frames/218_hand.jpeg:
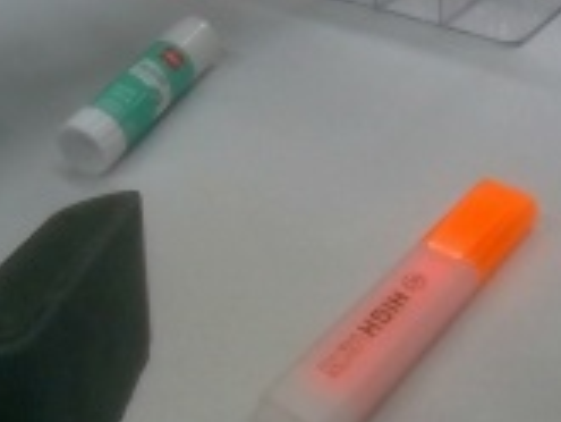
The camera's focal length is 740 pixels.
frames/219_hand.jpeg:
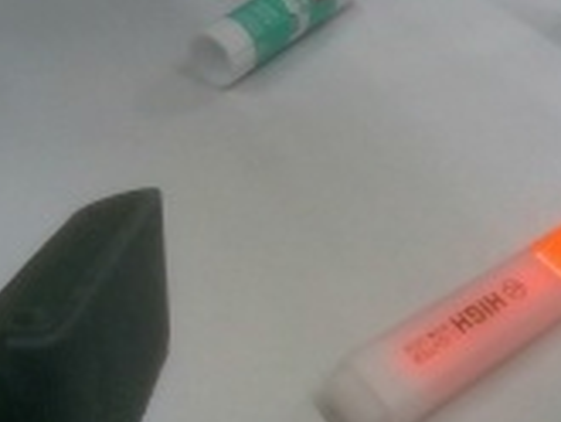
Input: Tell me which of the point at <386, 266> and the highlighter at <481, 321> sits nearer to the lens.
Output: The highlighter at <481, 321>.
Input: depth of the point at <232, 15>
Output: Roughly 31 centimeters.
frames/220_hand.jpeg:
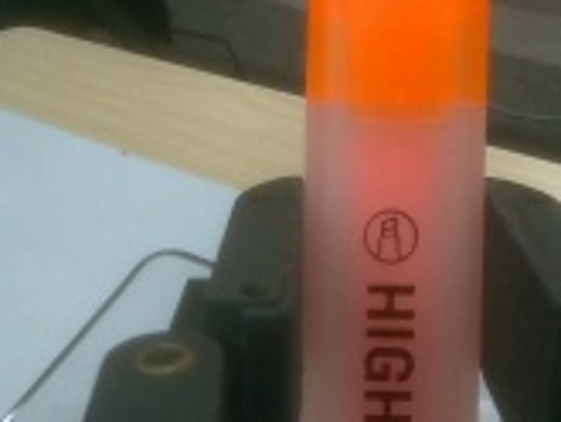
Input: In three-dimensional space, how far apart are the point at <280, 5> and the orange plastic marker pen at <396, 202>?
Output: Roughly 184 centimeters.
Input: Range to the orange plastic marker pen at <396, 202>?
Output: Roughly 8 centimeters.
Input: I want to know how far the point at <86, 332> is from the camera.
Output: Roughly 29 centimeters.
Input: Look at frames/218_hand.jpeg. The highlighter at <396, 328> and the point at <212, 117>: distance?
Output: Roughly 16 centimeters.
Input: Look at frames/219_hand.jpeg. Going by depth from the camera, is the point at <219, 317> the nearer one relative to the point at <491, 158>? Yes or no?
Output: Yes.
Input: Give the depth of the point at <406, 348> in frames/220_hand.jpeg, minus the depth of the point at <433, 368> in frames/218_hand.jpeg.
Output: -13 centimeters.
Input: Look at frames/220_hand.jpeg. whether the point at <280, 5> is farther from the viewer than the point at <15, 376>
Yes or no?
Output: Yes.
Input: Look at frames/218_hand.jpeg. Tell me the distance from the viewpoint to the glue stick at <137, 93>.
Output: Roughly 32 centimeters.
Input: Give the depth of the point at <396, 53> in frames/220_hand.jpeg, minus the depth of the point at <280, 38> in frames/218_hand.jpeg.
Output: -30 centimeters.
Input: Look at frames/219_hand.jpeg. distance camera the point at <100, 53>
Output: Roughly 33 centimeters.
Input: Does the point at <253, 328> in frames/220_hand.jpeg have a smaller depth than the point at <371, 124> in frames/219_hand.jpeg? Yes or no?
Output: Yes.
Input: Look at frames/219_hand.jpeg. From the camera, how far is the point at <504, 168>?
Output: Roughly 28 centimeters.
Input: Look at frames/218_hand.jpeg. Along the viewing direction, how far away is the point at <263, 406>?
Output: Roughly 20 centimeters.
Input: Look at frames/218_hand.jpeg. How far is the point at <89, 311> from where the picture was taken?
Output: Roughly 8 centimeters.
